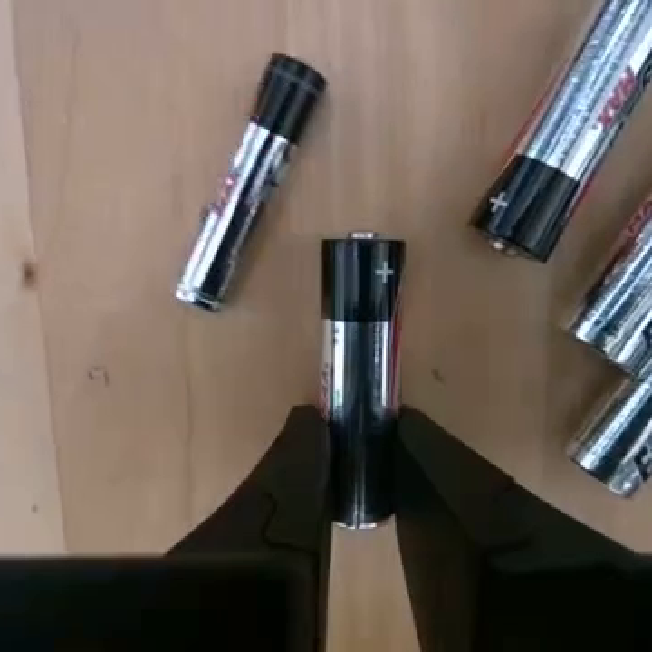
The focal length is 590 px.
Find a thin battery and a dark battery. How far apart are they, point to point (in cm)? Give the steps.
Thin battery: pixel (631, 435), depth ≈ 9.1 cm
Dark battery: pixel (361, 256), depth ≈ 8.6 cm
Difference across the image ≈ 5.0 cm
Depth difference = 9.1 - 8.6 = 0.5 cm
Total distance = √(difference across the image² + depth difference²) = √(5.0² + 0.5²) = 5.0 cm
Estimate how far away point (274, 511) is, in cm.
6.5
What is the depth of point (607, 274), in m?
0.089
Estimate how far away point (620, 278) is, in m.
0.088
